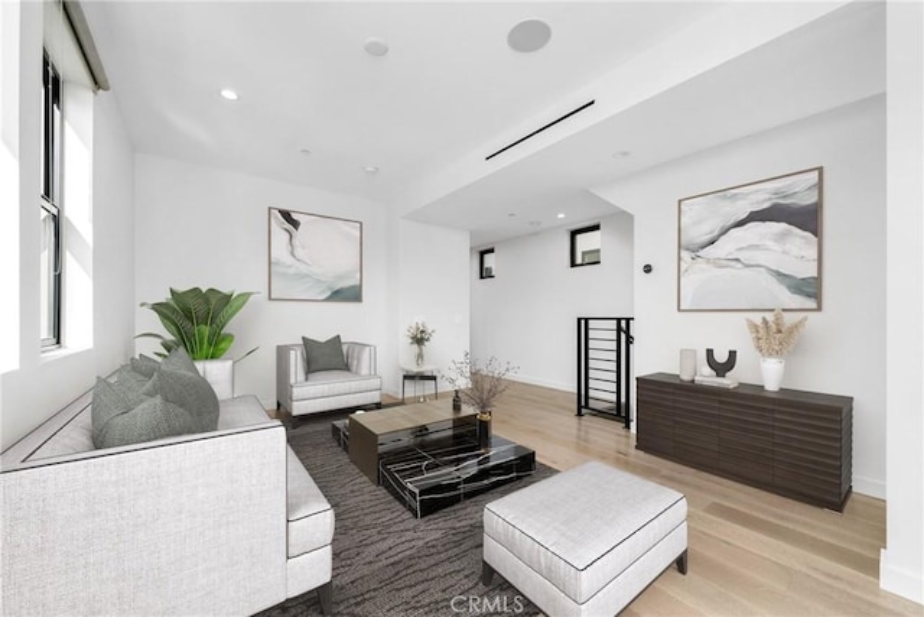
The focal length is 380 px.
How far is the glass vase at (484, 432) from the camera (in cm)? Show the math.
Opposite edges: (484, 411), (484, 449)
Physical size: about 28.5 cm
Size in the image = 449 - 411 = 38 px
Distance = focal length * physical size / size in the image = 380 * 28.5 / 38 = 285.0 cm
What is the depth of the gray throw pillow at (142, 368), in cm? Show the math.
Opposite edges: (130, 358), (156, 371)
Physical size: about 16.4 cm
Size in the image = sqrt((156 - 130)^2 + (371 - 358)^2) = 29 px
Distance = focal length * physical size / size in the image = 380 * 16.4 / 29 = 214.9 cm
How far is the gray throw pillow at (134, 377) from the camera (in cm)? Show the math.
Opposite edges: (115, 373), (148, 383)
Physical size: about 15.6 cm
Size in the image = sqrt((148 - 115)^2 + (383 - 373)^2) = 34 px
Distance = focal length * physical size / size in the image = 380 * 15.6 / 34 = 174.4 cm
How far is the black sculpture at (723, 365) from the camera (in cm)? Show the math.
Opposite edges: (705, 359), (737, 359)
Physical size: about 24.8 cm
Size in the image = 737 - 705 = 32 px
Distance = focal length * physical size / size in the image = 380 * 24.8 / 32 = 294.5 cm
